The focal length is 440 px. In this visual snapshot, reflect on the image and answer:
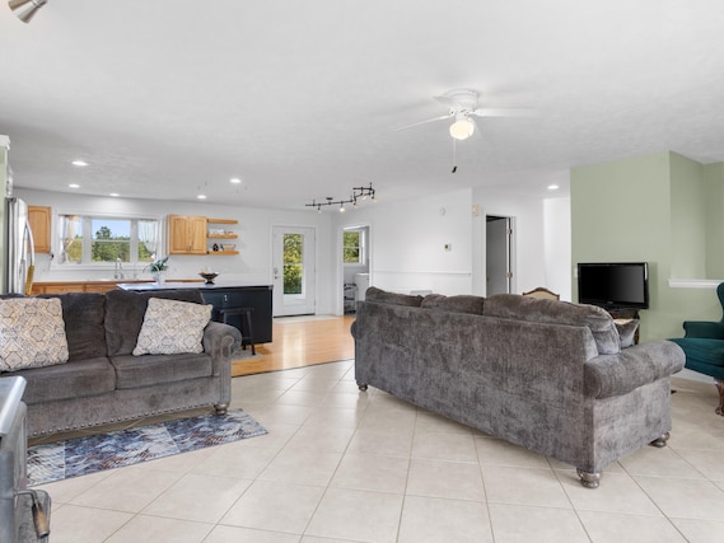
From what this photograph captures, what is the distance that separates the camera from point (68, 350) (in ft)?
10.3

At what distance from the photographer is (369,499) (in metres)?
2.19

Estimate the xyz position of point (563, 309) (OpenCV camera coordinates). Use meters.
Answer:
(1.13, 0.21, 2.46)

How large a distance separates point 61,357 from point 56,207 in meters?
5.50

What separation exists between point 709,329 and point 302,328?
18.9 ft

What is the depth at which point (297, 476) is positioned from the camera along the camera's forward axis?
2422 mm

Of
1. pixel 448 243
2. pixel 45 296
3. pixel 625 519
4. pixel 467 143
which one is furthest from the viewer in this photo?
pixel 448 243

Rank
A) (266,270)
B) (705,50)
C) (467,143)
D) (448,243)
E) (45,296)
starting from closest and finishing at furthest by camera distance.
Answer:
(705,50)
(45,296)
(467,143)
(448,243)
(266,270)

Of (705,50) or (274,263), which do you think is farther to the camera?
(274,263)

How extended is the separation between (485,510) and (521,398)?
2.35 feet

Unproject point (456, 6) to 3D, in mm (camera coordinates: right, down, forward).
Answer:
(443, -1243, 2058)

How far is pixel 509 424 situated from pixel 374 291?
5.57ft

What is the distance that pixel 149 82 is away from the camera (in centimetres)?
293

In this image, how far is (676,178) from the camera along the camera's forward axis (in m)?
4.71

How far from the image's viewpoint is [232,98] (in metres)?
3.23

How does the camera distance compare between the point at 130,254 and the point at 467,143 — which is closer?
the point at 467,143

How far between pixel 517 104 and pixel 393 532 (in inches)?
116

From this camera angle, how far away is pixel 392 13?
6.92 feet

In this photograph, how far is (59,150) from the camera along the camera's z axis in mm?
4647

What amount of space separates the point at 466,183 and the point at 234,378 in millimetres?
4176

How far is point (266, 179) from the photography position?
244 inches

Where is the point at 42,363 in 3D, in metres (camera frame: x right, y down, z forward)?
(-2.11, 0.61, 2.92)

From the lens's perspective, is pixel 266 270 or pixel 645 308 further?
pixel 266 270
